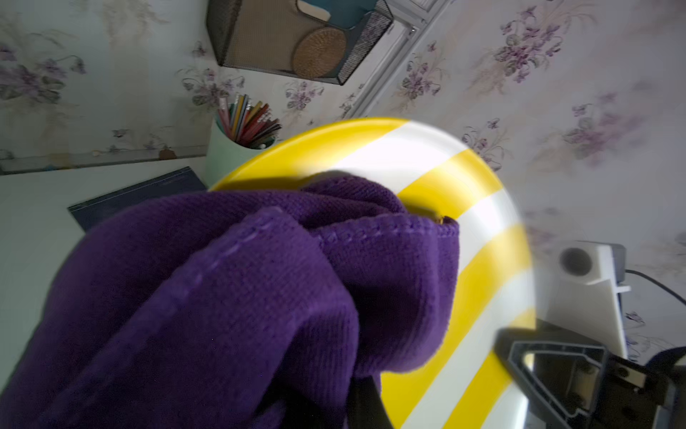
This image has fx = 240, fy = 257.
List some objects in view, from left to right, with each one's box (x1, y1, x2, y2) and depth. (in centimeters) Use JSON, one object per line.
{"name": "dark blue notebook", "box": [68, 167, 207, 231], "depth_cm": 37.0}
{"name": "black mesh organizer", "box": [206, 0, 393, 85], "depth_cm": 32.6}
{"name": "yellow striped plate", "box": [212, 118, 535, 429], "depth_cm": 15.9}
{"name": "round woven coaster", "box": [292, 27, 346, 79], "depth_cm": 40.4}
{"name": "white plastic device", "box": [539, 241, 631, 359], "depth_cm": 20.1}

